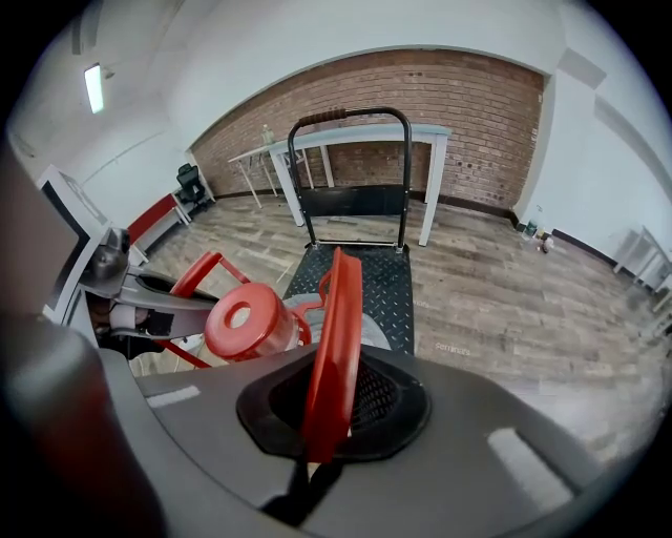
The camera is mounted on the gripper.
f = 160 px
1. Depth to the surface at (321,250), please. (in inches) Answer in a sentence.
The surface at (321,250) has a depth from the camera of 35.6 in.
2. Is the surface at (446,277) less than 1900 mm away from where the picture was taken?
Yes
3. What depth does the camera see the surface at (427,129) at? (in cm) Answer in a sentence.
Along the camera's viewing axis, the surface at (427,129) is 52.8 cm out.
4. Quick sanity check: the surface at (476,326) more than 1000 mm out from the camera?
No
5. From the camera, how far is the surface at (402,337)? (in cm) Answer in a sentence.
The distance between the lens and the surface at (402,337) is 52.2 cm.
